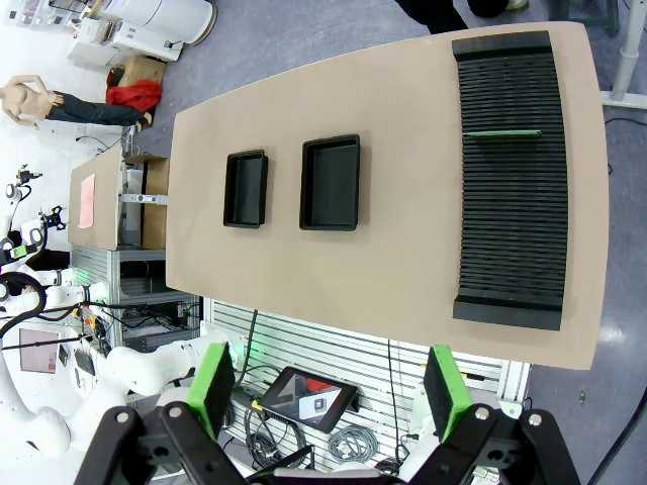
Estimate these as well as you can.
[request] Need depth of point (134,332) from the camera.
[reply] 2.08 metres
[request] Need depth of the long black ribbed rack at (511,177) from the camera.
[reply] 0.51 metres
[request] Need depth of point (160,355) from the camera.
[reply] 0.94 metres
